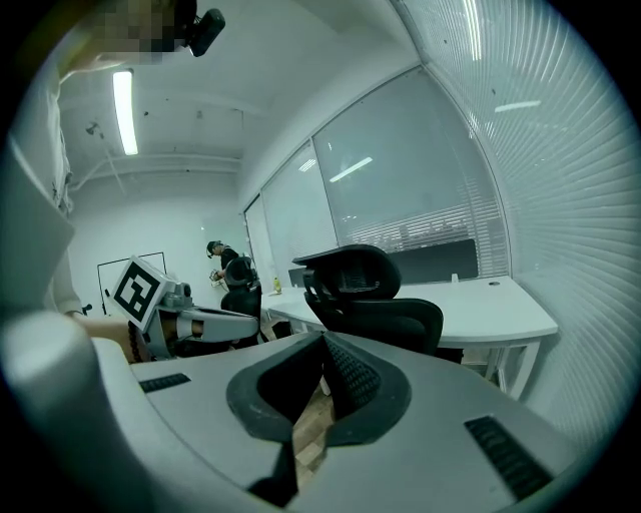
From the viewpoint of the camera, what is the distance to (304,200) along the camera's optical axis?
1.62 metres

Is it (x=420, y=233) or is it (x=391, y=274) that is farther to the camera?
(x=420, y=233)

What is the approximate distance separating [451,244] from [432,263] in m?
0.17

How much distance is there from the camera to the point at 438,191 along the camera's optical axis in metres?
0.79

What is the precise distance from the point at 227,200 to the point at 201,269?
1529 mm

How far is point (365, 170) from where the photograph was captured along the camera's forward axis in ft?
3.62

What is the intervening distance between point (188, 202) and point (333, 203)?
9.689 ft

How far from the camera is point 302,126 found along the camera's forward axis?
1453 millimetres

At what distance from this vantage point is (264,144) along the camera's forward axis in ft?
6.59

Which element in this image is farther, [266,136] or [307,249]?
[266,136]

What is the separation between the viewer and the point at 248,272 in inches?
38.80

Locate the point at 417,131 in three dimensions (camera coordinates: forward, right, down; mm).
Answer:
(769, 661, -874)

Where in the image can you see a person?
(225, 260)

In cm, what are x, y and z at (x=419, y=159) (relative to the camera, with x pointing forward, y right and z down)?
(81.7, 65.6, -65.9)

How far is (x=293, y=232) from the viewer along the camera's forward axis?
1844 millimetres

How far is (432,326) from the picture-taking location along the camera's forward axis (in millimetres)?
265

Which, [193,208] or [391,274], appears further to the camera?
[193,208]

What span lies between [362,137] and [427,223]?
879 millimetres

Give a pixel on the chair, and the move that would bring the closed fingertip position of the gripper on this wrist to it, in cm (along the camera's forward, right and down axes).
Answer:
[373, 300], offset (22.8, 12.5, 4.8)
